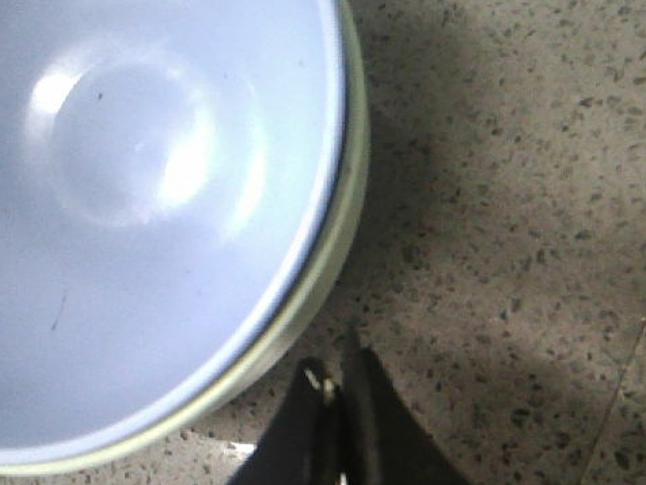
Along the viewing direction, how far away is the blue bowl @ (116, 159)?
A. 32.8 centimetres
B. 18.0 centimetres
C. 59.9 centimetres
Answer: B. 18.0 centimetres
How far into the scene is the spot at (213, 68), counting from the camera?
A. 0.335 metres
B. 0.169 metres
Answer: B. 0.169 metres
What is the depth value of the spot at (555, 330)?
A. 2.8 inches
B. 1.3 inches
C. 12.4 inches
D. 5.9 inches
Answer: D. 5.9 inches
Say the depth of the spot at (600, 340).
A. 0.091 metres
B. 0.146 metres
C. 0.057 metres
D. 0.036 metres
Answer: B. 0.146 metres
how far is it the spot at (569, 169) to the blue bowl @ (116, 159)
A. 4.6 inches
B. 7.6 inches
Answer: A. 4.6 inches
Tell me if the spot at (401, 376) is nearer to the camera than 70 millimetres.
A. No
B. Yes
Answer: A. No
